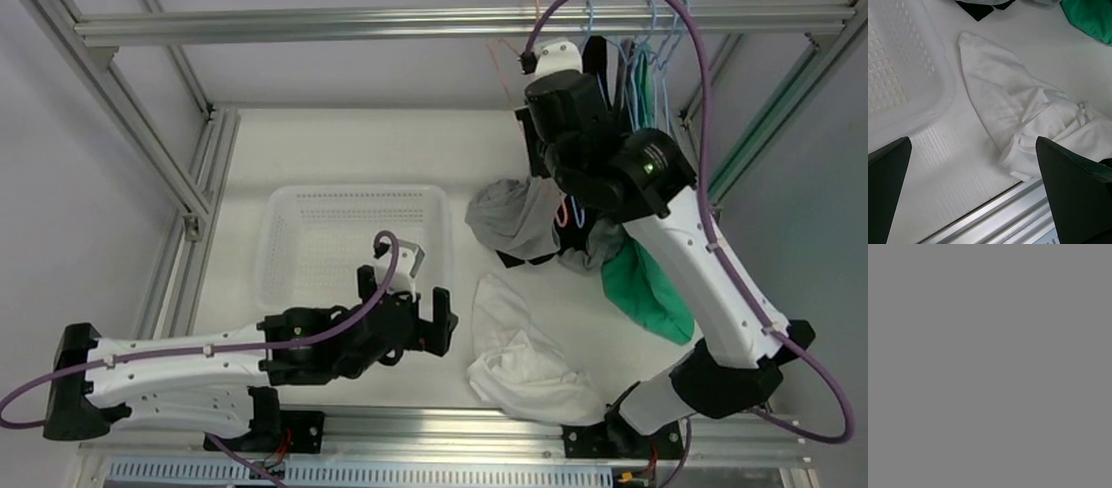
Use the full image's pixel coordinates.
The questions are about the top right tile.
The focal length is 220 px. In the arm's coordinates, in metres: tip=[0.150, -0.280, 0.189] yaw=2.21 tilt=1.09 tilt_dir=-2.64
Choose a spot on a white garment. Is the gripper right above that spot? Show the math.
White garment: at (1018, 108)
Where the gripper would land: (942, 151)
Offset right in the image ~ 0.113 m
Offset up in the image ~ 0.066 m
Image right, in the arm's axes = (cos(yaw), sin(yaw)) = (cos(2.21), sin(2.21)) = (-0.597, 0.803)
Image up, in the arm's axes = (-sin(yaw), cos(yaw)) = (-0.803, -0.597)
Move = offset right * image right + offset up * image up = 0.113 * (-0.597, 0.803) + 0.066 * (-0.803, -0.597) = (-0.120, 0.051) m
New position = tip + move = (0.150, -0.280) + (-0.120, 0.051) = (0.030, -0.229) m
Distance to move = sqrt((-0.120)**2 + 0.051**2) = 0.130 m
Lined up (within 0.02 m)? 0.130 >= 0.02, so no
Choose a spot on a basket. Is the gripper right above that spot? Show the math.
Basket: at (943, 91)
Where the gripper would land: (942, 151)
Offset right in the image ~ -0.012 m
Offset up in the image ~ 0.060 m
Image right, in the arm's axes = (cos(yaw), sin(yaw)) = (cos(2.21), sin(2.21)) = (-0.597, 0.803)
Image up, in the arm's axes = (-sin(yaw), cos(yaw)) = (-0.803, -0.597)
Move = offset right * image right + offset up * image up = -0.012 * (-0.597, 0.803) + 0.060 * (-0.803, -0.597) = (-0.041, -0.045) m
New position = tip + move = (0.150, -0.280) + (-0.041, -0.045) = (0.109, -0.325) m
Distance to move = sqrt((-0.041)**2 + (-0.045)**2) = 0.061 m
Lined up (within 0.02 m)? 0.061 >= 0.02, so no
